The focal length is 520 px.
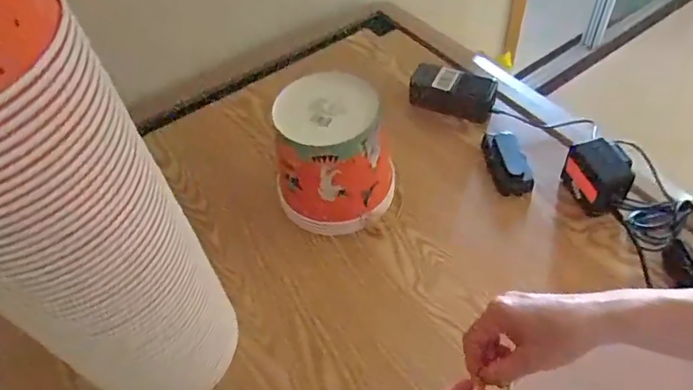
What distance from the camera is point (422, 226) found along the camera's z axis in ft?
2.282

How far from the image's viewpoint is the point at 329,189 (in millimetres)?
640

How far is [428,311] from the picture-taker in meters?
0.624

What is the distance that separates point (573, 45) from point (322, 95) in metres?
1.881

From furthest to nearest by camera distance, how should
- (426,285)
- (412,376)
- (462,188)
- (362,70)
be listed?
(362,70) > (462,188) > (426,285) > (412,376)

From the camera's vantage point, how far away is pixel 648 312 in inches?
15.35

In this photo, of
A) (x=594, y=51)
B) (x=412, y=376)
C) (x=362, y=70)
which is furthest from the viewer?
(x=594, y=51)

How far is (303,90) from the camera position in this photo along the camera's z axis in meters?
0.655

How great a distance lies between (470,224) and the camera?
0.699m

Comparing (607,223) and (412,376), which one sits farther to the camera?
(607,223)

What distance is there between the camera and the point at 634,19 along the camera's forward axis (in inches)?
89.65

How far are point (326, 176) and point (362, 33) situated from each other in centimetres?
45.9

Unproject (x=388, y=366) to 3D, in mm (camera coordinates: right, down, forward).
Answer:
(47, 192, 586)

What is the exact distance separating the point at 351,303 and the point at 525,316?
26.1cm

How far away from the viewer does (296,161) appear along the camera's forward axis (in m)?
0.632

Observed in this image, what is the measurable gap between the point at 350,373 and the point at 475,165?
1.152 feet

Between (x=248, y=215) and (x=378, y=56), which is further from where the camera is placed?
(x=378, y=56)

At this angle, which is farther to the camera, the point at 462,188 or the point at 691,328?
the point at 462,188

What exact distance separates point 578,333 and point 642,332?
4.5 centimetres

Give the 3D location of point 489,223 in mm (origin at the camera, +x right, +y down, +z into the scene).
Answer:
(192, 38, 701)

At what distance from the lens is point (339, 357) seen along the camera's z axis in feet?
1.952

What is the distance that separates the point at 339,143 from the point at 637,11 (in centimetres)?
218.0

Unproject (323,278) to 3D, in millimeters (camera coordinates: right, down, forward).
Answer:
(-30, 106, 667)
